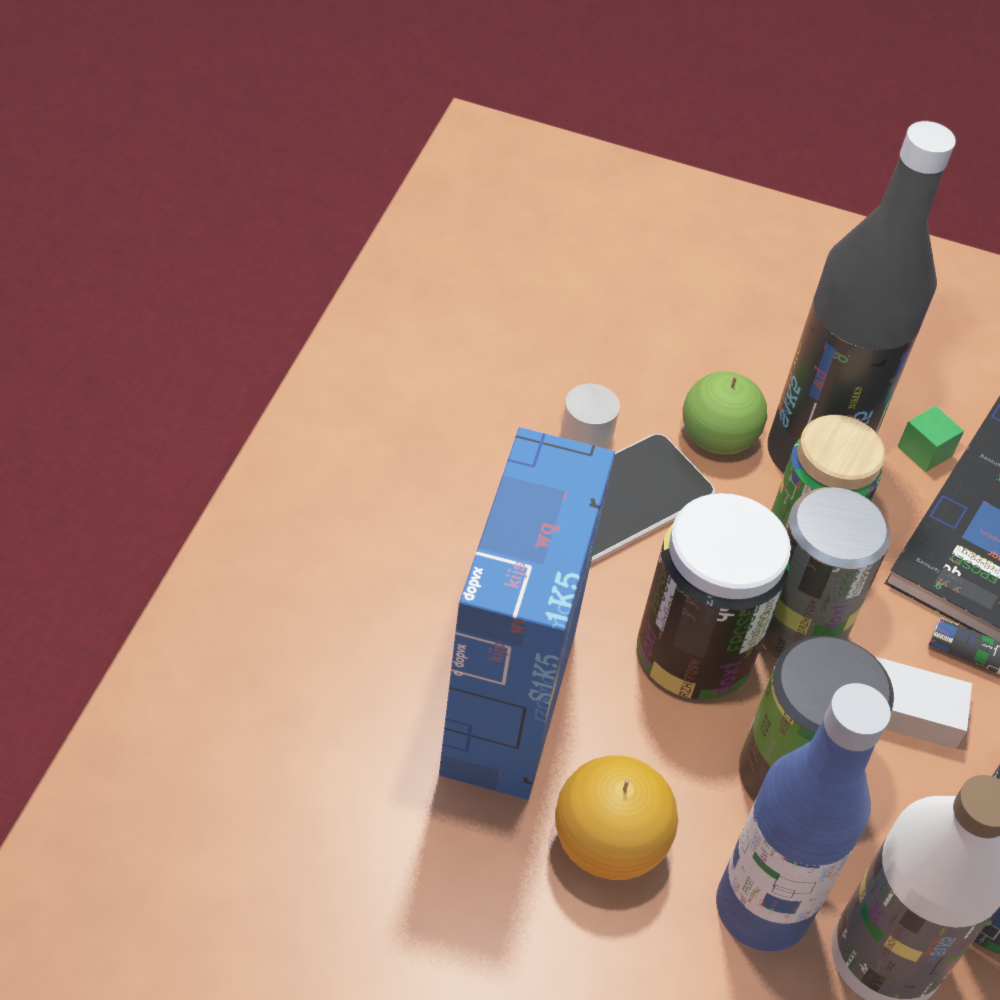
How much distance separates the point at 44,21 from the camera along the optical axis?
2767 millimetres

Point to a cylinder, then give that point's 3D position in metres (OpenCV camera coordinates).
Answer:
[590, 415], at (0.067, -0.063, 1.199)

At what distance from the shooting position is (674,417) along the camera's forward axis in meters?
1.251

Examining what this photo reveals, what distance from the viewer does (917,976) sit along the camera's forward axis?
36.54 inches

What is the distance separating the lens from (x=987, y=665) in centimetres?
111.6

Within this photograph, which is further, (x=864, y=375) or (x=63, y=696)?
(x=63, y=696)

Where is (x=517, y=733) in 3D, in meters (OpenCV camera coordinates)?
(0.011, 0.141, 0.974)

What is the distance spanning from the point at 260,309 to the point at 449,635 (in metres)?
1.366

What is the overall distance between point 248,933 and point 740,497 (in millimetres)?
405

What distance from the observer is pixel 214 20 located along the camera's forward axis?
110.65 inches

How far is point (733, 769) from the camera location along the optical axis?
105.9 cm

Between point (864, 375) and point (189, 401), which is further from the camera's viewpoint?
point (189, 401)

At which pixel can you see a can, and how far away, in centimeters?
(827, 566), 102.4 centimeters

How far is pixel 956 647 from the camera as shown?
1.119m

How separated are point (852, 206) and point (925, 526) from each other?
157.0cm

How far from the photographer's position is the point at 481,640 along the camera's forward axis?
2.985 ft

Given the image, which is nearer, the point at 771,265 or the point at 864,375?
the point at 864,375

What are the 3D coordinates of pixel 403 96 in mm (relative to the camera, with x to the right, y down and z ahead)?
(-162, -679, 2724)

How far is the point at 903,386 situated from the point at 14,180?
1672 mm
